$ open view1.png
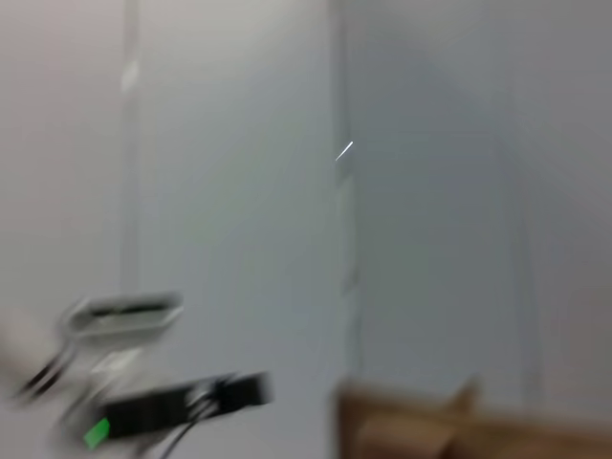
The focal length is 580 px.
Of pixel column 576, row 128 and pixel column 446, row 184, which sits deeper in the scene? pixel column 446, row 184
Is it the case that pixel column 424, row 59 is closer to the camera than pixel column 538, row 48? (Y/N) N
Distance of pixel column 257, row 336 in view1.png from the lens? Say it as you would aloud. ninety-one centimetres
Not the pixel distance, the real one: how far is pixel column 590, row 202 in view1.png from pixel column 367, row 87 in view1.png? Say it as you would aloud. forty-four centimetres
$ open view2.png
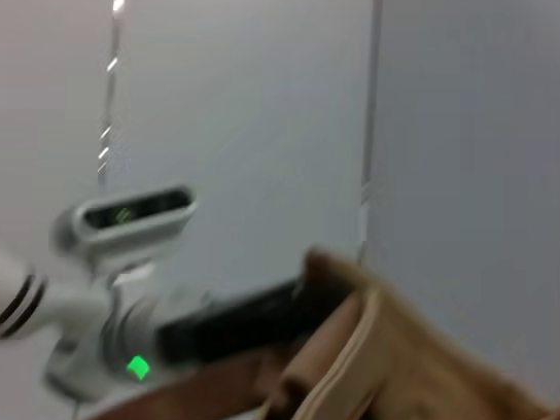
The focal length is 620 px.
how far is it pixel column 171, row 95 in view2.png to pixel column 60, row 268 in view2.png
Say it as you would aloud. twenty-eight centimetres
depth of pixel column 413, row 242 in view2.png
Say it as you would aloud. eighty-seven centimetres
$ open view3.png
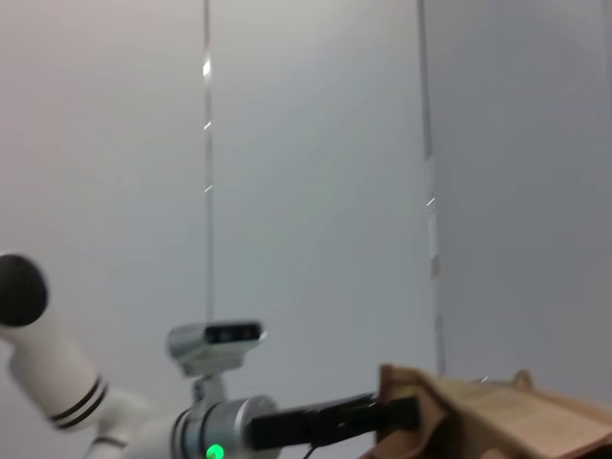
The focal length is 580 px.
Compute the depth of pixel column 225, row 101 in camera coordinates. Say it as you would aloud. ninety-six centimetres
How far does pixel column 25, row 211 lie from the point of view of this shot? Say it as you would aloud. eighty-three centimetres
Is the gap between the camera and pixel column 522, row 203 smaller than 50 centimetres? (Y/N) N
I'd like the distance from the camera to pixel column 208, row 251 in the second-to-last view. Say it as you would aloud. eighty-eight centimetres
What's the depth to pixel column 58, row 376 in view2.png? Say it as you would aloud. forty-six centimetres
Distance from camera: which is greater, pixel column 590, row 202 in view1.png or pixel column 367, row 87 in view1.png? pixel column 367, row 87 in view1.png
